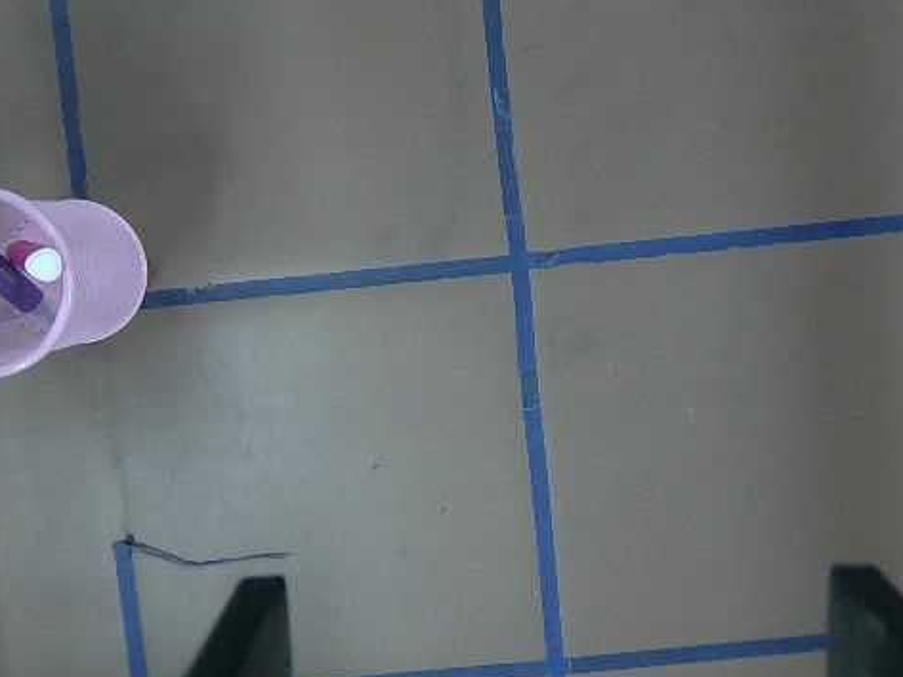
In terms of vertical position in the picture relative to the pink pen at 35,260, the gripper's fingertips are further down.
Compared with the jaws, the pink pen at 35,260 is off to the left.
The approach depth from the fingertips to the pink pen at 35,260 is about 0.230 m.
